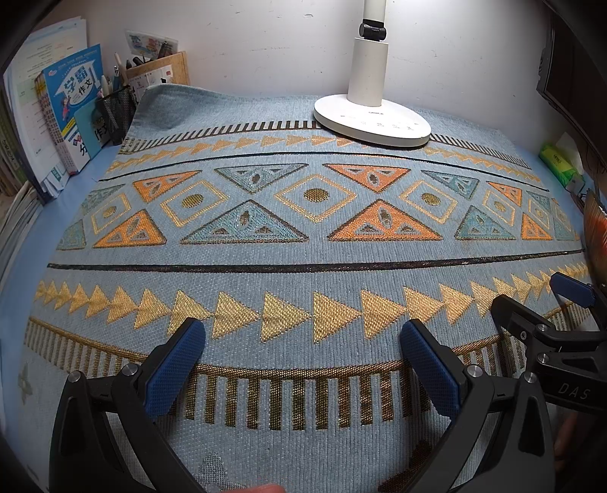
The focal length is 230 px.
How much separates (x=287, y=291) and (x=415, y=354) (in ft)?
0.242

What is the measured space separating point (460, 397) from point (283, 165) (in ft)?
0.667

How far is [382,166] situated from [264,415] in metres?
0.214

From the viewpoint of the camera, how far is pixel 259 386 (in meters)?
0.095

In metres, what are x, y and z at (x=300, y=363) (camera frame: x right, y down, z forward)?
(0.000, 0.053, 0.102)

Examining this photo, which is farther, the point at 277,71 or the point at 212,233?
the point at 277,71

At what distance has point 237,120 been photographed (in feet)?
0.877

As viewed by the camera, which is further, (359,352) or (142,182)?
(142,182)

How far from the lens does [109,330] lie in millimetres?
104

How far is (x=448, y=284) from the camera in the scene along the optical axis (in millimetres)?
125

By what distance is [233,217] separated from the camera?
6.25 inches

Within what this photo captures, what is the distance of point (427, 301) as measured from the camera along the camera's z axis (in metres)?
0.120

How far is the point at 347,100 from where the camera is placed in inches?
10.88

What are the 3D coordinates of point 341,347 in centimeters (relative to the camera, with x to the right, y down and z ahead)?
(2.0, 4.7, 10.6)

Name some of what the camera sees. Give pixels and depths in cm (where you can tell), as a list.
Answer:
- white lamp [371, 114]: 24.5 cm
- green pack [558, 160]
- blue mat [303, 265]: 13.5 cm
- pen cup [118, 110]

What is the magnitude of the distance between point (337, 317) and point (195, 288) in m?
0.082

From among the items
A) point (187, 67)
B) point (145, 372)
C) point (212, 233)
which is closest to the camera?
point (145, 372)

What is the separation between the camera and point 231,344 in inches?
4.21
